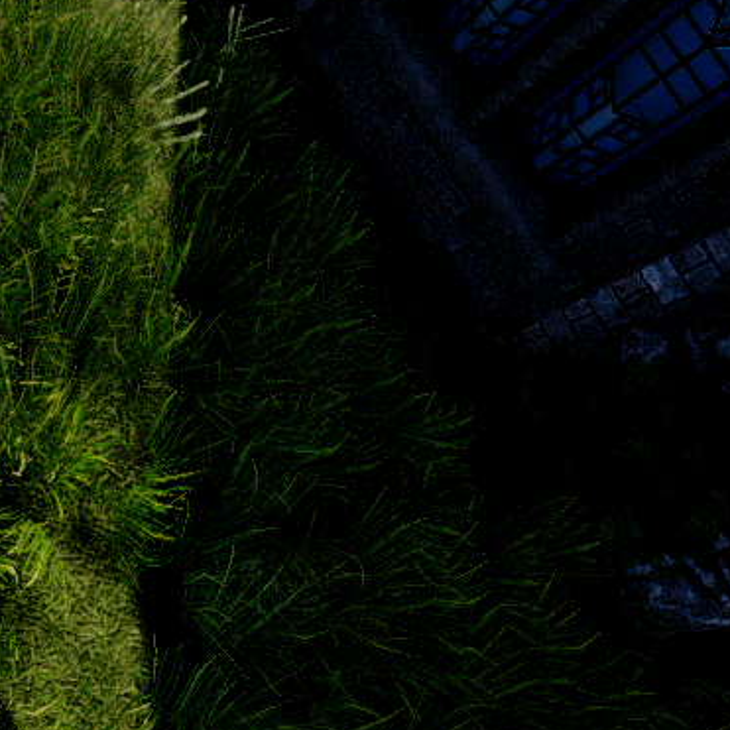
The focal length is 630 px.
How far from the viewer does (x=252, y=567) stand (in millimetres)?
3070

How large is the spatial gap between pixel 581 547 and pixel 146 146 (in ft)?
12.5

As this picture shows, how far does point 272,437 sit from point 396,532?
0.88 meters

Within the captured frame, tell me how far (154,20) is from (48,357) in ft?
8.80

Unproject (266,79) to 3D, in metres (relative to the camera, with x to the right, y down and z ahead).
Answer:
(-0.76, -2.19, 4.61)

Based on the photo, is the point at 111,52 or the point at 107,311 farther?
the point at 111,52

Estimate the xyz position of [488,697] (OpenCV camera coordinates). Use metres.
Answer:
(0.63, 1.77, 3.67)

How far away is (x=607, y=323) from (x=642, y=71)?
155 cm

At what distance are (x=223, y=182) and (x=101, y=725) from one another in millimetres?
3074

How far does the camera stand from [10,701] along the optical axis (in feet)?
8.27

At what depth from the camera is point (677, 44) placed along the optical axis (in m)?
3.73

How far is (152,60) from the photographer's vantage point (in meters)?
3.61

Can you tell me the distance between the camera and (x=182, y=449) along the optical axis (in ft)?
10.6

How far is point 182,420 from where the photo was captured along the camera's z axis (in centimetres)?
305

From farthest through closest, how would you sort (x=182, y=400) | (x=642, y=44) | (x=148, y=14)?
1. (x=148, y=14)
2. (x=642, y=44)
3. (x=182, y=400)

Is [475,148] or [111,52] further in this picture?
[475,148]

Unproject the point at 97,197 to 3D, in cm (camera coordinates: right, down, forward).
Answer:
(-142, -89, 311)

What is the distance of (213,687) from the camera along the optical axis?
2.87 m

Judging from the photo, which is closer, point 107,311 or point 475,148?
point 107,311

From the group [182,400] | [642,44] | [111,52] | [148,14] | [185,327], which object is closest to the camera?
[182,400]

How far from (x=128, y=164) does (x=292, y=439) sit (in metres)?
1.75

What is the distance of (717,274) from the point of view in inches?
153

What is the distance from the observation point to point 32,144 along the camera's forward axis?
322 centimetres
